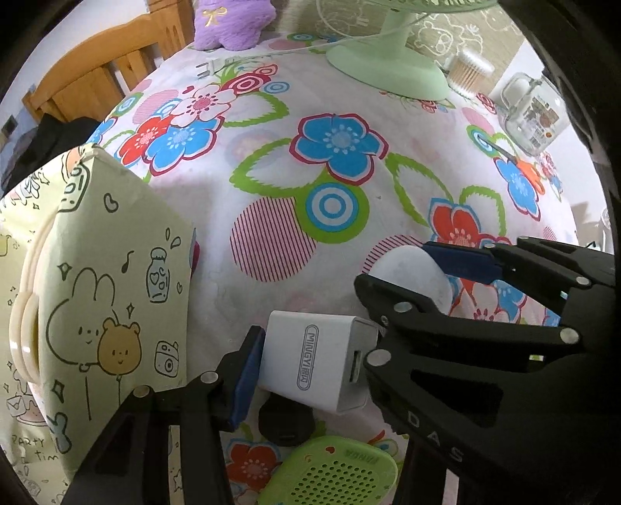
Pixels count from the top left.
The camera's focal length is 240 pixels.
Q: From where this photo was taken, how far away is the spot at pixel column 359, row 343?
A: 89 millimetres
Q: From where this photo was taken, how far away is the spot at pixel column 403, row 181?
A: 165 millimetres
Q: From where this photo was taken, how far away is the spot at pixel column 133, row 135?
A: 165 millimetres
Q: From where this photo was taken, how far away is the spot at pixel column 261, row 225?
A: 146 millimetres
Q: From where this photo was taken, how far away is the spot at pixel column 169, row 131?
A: 167 millimetres
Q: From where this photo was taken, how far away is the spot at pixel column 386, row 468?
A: 103 millimetres
